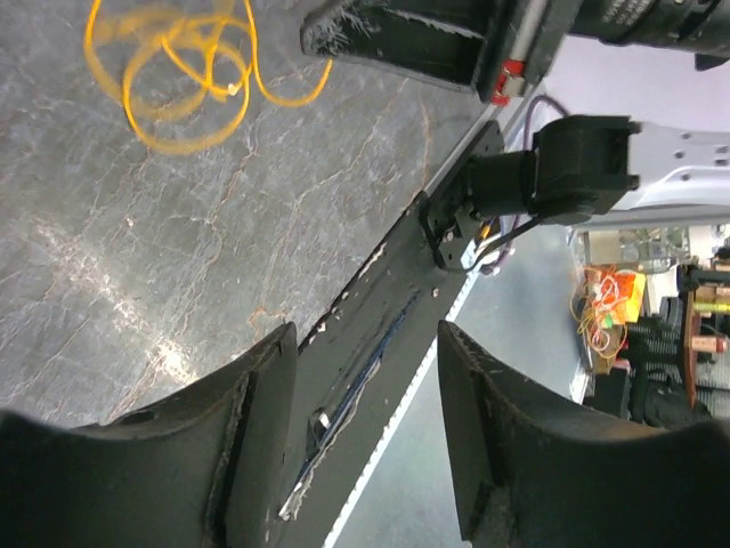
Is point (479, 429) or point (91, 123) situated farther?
point (91, 123)

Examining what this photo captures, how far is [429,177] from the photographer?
1.371 ft

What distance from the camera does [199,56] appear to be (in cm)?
23.8

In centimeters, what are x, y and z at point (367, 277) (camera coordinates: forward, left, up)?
(34.7, 0.3, -0.2)

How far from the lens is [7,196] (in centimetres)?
17.6

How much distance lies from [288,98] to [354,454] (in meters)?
0.254

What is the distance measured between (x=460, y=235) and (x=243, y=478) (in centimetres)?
37.3

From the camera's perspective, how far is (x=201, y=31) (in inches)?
9.43

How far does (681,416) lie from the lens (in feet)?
10.217

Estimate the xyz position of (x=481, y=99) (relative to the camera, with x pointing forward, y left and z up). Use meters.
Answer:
(0.191, -0.047, 0.075)

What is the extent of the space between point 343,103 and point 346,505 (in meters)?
0.294

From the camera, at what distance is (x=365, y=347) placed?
0.345 meters

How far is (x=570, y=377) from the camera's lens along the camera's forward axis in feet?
2.491

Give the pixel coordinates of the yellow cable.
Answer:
(171,80)

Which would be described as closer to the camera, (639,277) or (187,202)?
(187,202)

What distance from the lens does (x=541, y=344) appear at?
64.7cm

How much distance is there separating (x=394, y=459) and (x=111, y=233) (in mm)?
276
